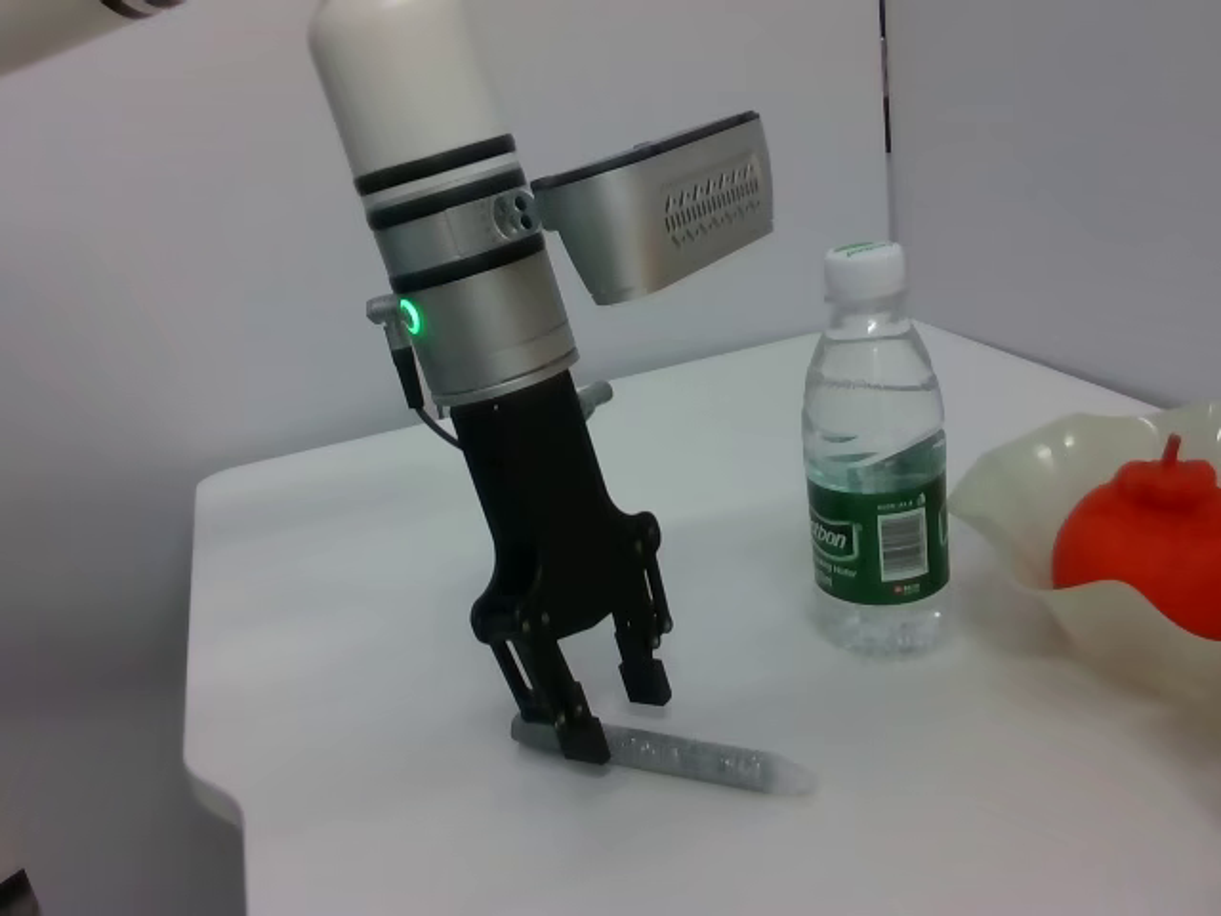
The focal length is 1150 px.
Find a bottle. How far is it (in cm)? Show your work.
Location: (874, 415)
Opposite edges: (869, 243), (880, 655)
Apparent size = sqrt((880 - 869)^2 + (655 - 243)^2) = 412 px
Actual size: about 17.8 cm
Depth = focal length * actual size / apparent size = 1150 * 17.8 / 412 = 49.7 cm
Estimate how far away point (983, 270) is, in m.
0.874
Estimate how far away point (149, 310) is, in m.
0.833
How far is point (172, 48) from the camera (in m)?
0.787
